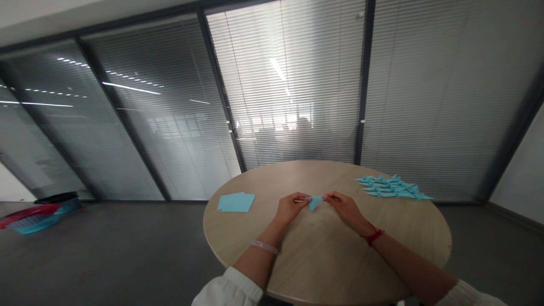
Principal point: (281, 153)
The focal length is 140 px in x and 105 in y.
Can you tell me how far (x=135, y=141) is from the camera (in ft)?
4.93

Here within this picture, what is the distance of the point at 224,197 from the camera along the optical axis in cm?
58.6

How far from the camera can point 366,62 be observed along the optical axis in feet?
2.97

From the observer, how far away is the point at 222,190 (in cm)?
65.5

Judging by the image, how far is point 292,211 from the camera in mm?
363

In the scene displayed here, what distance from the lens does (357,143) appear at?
1171 mm

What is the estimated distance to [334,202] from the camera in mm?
371

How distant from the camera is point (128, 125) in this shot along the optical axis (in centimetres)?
143.7

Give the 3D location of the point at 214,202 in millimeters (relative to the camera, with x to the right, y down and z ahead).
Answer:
(-272, 266, 553)

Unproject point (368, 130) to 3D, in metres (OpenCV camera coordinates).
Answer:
(0.713, -0.250, 1.116)

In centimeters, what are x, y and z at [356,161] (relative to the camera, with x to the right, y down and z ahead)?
(69.5, 9.5, 125.7)

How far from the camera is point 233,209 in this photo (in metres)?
0.50

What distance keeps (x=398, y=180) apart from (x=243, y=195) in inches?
26.93
